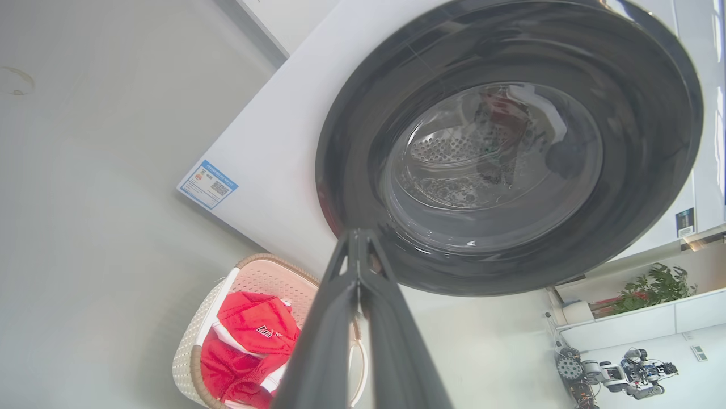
> I'd like the distance from the camera to the basket at (249, 278). Measure in metres.
about 0.502 meters
> I'd like the distance from the camera to point (214, 217). Measure in metres.
about 0.594 meters
> I'd like the distance from the camera to point (492, 211). Measure in metres.
about 0.459 meters
> I'd like the distance from the camera to point (643, 100). Measure in metres.
about 0.278 meters
> I'd like the distance from the camera to point (482, 224). Measure in metres.
about 0.465 meters
> I'd like the distance from the camera to point (466, 283). Measure in metres.
about 0.474 meters
